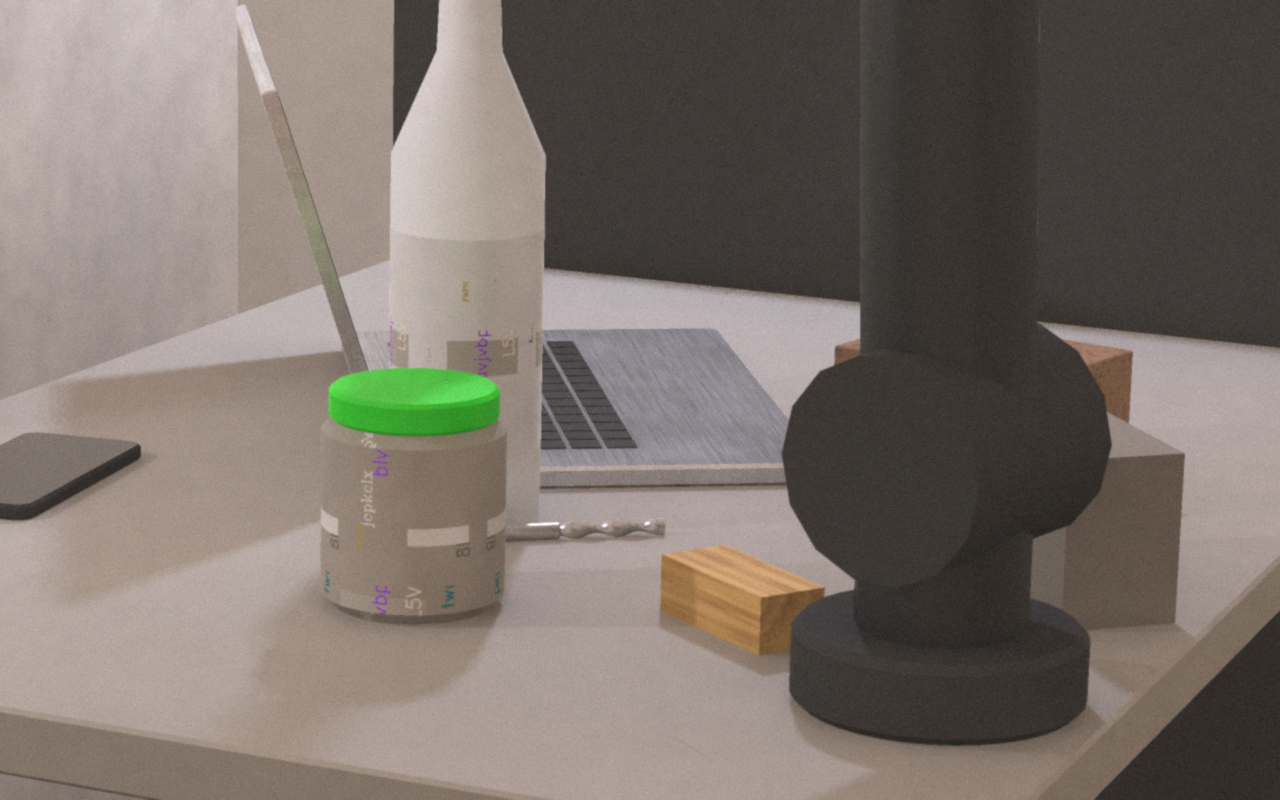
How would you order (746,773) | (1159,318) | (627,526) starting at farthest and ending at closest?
(1159,318) → (627,526) → (746,773)

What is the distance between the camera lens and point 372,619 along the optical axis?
5.544ft

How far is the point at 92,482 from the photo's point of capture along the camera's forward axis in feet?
6.277

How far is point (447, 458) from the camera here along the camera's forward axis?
5.471 ft

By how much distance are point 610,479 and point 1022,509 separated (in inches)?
17.08

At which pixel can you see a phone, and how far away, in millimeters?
[55, 469], 1914 millimeters

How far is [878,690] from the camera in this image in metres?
1.534

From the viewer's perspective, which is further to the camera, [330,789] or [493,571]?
[493,571]

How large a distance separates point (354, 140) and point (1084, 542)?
3578 millimetres

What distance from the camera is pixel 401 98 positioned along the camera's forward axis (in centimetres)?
252.7

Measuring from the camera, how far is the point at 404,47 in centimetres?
251.8

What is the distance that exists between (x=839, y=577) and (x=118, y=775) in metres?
0.401

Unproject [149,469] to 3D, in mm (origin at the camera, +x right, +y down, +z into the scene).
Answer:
(-258, 37, 1952)

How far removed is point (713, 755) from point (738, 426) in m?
0.526

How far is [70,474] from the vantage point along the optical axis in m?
1.905

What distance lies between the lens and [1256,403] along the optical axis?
2.162 meters

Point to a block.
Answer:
[735, 596]

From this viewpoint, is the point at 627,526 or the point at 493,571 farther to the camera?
the point at 627,526

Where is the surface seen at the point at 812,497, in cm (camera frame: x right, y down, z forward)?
(7.2, 4.1, 155.1)
